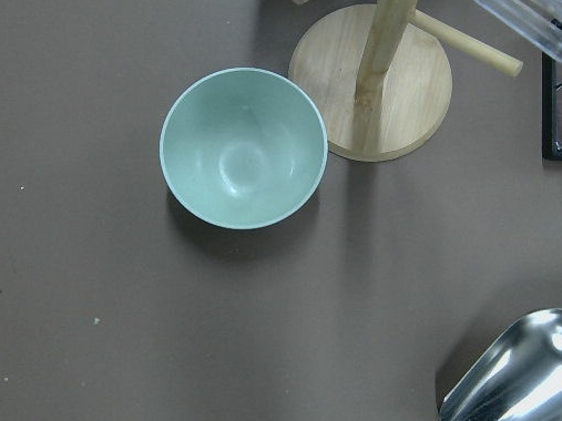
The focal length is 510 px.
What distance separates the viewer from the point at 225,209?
43.2 cm

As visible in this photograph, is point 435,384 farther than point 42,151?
No

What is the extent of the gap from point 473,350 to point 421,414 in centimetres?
7.0

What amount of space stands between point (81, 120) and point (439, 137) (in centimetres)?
33.0

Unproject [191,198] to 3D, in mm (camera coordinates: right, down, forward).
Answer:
(-72, -9, 415)

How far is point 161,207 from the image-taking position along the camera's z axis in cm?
46.1

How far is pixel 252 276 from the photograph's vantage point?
17.69 inches

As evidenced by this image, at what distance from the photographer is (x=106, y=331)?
1.460ft

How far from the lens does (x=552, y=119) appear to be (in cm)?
45.9

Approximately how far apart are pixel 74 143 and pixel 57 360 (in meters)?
0.191

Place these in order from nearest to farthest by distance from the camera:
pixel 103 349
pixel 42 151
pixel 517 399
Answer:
1. pixel 517 399
2. pixel 103 349
3. pixel 42 151

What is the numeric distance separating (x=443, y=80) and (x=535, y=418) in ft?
0.968

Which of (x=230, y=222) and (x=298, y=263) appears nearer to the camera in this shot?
(x=230, y=222)

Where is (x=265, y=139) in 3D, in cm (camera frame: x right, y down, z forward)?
(-1.4, -6.4, 45.5)

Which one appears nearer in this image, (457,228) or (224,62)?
(457,228)

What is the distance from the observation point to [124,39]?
0.488 meters

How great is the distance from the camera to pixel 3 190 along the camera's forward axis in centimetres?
46.7

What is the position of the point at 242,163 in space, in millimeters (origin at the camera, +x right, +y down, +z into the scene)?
(-34, -42, 455)

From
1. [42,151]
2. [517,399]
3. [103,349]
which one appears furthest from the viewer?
[42,151]

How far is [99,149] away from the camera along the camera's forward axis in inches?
18.55

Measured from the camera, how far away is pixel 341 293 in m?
0.445

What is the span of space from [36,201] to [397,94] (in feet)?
1.113

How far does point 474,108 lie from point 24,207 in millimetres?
419
